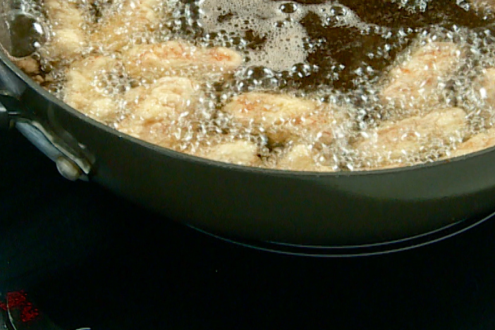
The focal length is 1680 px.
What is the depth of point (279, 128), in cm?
72.9
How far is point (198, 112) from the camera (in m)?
0.739
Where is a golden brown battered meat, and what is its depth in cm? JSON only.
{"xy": [285, 117], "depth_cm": 73.1}
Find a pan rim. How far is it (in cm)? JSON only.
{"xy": [285, 172], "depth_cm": 61.4}
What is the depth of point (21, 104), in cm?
65.1
